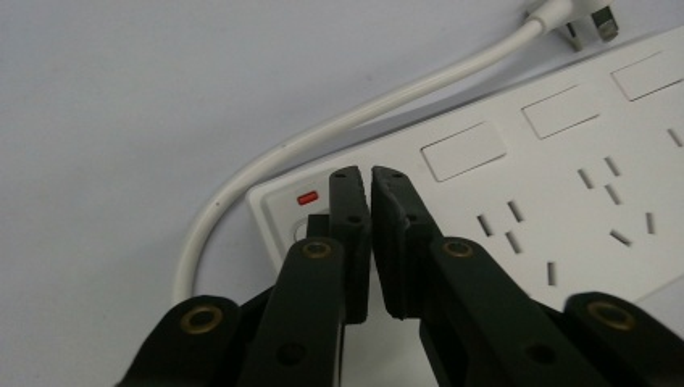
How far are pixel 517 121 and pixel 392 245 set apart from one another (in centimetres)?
8.2

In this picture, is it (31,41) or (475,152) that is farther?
(31,41)

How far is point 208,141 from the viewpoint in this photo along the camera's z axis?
0.144m

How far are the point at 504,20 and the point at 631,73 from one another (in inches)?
2.44

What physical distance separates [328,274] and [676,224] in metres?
0.135

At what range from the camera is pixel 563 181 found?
0.409 feet

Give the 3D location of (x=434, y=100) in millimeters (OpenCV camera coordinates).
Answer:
(42, -42, 158)

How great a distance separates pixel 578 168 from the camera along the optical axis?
0.126m

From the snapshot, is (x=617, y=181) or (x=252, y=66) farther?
(x=252, y=66)

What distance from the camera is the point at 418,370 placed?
10.5cm

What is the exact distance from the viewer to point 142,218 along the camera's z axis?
134mm

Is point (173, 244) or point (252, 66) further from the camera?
point (252, 66)

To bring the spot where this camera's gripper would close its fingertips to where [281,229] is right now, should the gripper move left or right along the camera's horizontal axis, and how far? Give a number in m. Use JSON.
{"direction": "left", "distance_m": 0.029}

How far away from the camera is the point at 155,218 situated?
0.135 meters

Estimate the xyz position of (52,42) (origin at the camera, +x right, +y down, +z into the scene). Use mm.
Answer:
(-125, -65, 150)

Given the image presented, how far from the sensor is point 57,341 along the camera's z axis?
0.398 ft

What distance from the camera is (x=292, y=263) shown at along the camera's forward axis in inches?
2.66

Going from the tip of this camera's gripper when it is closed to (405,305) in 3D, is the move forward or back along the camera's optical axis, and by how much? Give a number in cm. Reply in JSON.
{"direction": "back", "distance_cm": 3.4}

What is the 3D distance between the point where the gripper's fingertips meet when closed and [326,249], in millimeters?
43

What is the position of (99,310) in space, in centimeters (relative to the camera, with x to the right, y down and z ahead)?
(-8.7, 4.2, 12.5)

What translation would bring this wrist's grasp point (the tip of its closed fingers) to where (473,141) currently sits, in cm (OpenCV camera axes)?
(3.7, -2.1, 1.4)

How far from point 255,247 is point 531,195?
102 millimetres

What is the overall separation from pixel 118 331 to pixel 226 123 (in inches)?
3.45

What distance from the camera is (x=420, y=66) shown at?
0.531 ft

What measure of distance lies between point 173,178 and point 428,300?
11.2 cm
